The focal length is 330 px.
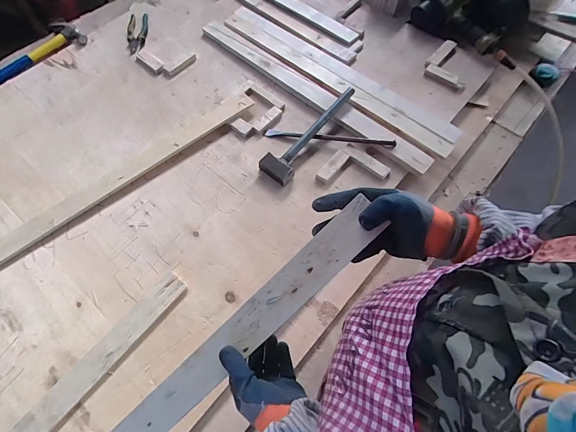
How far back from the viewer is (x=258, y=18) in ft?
3.261

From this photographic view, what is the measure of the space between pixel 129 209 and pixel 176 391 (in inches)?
17.08

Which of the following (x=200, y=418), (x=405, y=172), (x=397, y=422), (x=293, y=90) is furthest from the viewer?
(x=293, y=90)

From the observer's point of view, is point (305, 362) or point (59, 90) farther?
point (59, 90)

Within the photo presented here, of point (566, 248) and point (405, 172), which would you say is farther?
point (405, 172)

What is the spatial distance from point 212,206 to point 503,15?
1.047m

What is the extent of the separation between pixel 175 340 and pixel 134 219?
0.279 metres

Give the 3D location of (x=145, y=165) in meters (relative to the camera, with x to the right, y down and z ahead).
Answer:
(-0.335, -0.119, 0.753)

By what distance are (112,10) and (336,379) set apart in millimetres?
1256

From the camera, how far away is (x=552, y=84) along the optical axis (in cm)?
100.6

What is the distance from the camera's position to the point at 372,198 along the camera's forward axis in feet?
1.360

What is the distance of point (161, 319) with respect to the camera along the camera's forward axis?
63.1 cm

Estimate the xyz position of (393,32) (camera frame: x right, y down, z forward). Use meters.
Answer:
(0.323, -0.570, 1.031)

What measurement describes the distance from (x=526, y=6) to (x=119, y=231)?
1.321m

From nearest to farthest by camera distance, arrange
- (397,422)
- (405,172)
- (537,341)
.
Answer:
(537,341)
(397,422)
(405,172)

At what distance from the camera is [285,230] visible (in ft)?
2.382

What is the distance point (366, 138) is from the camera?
0.809m

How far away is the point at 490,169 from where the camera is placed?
878 mm

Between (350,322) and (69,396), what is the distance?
54.1 cm

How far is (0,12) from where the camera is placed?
1.615 meters

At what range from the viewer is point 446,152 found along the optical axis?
0.825m

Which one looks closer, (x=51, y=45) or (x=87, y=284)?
(x=87, y=284)

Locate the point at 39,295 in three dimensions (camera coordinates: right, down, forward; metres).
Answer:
(-0.497, 0.158, 0.637)
